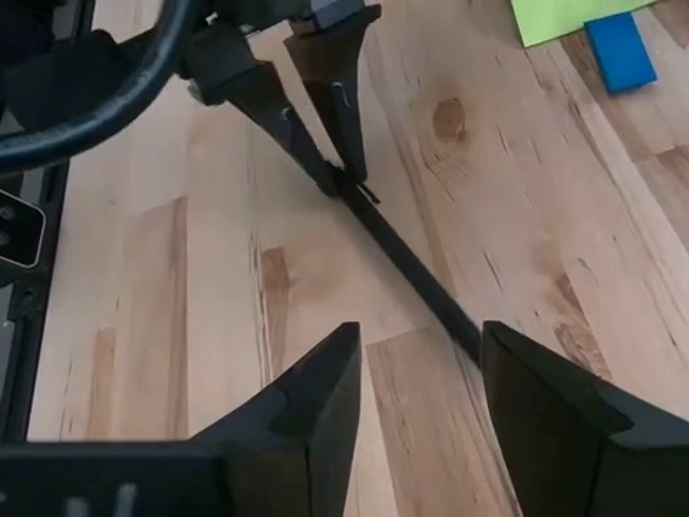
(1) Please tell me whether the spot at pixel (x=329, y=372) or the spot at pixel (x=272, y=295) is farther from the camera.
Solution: the spot at pixel (x=272, y=295)
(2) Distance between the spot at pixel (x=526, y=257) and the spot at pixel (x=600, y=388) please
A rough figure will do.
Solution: Roughly 13 cm.
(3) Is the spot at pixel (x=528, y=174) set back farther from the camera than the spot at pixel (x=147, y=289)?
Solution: No
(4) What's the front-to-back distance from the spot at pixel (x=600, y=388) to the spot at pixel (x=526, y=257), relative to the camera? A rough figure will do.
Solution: Close to 12 cm.
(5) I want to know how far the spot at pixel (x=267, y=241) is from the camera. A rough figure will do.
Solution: I'd say 24 cm.
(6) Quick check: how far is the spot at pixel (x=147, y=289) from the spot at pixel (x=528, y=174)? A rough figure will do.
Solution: That's roughly 20 cm.
